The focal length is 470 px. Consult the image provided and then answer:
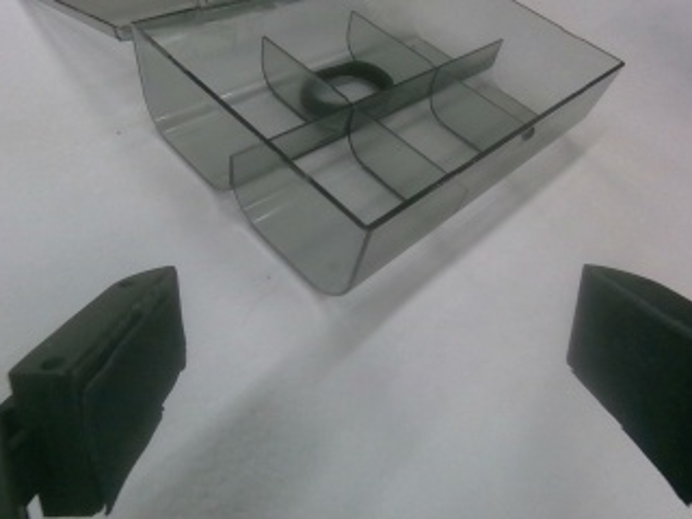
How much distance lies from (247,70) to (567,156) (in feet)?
0.55

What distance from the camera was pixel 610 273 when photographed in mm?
90

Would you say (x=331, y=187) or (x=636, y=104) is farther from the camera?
(x=636, y=104)

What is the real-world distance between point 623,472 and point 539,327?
0.170ft

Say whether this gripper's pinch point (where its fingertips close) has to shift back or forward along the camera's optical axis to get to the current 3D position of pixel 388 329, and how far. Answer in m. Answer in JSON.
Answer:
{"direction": "forward", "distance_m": 0.049}

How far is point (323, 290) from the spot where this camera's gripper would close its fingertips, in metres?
0.05

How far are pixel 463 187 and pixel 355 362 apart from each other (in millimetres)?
72

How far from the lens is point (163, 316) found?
79 mm

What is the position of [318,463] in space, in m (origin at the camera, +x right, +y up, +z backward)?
(-0.008, -0.057, -0.132)

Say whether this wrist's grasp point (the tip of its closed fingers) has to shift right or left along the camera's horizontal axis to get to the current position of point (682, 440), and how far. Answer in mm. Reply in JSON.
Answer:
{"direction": "right", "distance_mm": 45}

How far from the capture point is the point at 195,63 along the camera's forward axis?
197 millimetres

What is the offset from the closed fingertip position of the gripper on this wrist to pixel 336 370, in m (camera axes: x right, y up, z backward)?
(-0.009, -0.028, -0.036)

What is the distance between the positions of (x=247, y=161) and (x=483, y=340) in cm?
10.2

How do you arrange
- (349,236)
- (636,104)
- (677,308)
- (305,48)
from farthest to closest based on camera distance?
(636,104)
(305,48)
(349,236)
(677,308)

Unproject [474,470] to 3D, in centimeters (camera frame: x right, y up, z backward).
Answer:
(3.8, -6.2, -13.9)

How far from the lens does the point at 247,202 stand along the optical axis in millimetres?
167

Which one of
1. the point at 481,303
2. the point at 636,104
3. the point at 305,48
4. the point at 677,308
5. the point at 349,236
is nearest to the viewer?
the point at 677,308

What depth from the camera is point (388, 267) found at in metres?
0.18

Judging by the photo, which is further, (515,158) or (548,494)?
(515,158)

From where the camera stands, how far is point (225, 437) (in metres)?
0.13

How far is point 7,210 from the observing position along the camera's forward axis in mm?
163

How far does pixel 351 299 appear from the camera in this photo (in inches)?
6.59

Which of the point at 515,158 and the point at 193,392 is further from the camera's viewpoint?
the point at 515,158

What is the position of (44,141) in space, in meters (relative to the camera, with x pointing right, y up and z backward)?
(-0.122, 0.048, -0.185)

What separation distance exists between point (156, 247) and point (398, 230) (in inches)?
3.39

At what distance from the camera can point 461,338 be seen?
0.17 metres

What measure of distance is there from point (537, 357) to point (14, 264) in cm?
18.1
